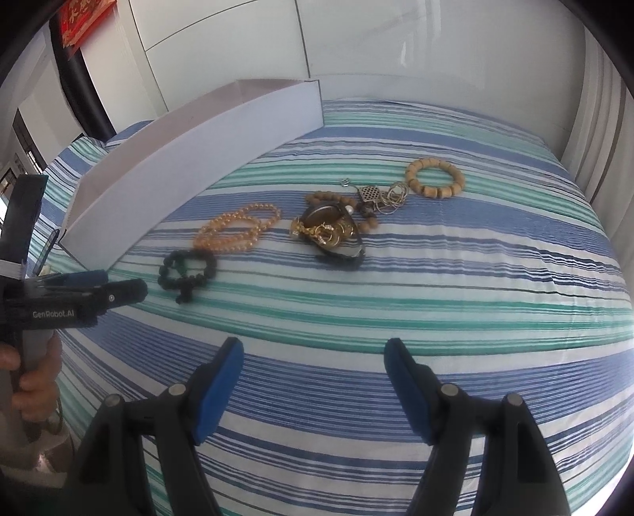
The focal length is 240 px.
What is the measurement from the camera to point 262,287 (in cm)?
22.8

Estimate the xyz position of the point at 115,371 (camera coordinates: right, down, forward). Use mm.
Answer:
(-226, 111, 193)

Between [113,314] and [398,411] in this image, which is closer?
[398,411]

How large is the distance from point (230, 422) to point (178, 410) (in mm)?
125

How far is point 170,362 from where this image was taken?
196 mm

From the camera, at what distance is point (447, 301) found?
7.46 inches

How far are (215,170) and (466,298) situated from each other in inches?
14.63

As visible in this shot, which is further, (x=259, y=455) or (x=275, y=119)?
(x=275, y=119)

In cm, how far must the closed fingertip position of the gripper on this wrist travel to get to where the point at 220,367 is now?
5.7

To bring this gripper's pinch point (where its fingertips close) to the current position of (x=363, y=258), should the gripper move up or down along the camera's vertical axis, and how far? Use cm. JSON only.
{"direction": "up", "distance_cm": 5.1}

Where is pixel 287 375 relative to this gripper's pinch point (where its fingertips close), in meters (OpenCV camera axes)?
(-0.021, 0.043, 0.051)

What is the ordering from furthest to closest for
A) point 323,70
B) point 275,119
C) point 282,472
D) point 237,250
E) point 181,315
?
point 323,70
point 275,119
point 237,250
point 181,315
point 282,472

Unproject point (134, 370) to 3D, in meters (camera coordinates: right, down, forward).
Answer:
(-0.191, 0.103, 0.193)

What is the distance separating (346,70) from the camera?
0.435m

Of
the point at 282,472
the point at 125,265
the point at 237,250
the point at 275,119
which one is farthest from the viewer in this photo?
the point at 275,119

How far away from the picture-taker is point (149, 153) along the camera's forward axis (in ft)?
1.488

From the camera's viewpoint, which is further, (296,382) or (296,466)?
(296,382)

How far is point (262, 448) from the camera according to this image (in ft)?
0.482

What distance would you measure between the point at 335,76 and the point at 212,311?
0.592 m

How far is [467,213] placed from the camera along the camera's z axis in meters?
0.239

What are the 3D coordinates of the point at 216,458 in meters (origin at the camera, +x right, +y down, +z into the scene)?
(-0.078, 0.147, 0.142)

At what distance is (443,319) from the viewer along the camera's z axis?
0.182 meters

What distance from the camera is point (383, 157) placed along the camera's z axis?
0.323 metres

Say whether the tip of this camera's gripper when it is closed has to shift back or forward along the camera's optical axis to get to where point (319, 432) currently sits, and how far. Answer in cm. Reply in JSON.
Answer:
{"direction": "forward", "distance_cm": 2.1}

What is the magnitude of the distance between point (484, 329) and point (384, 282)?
102mm

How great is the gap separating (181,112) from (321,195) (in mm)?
482

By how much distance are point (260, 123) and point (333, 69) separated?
312 millimetres
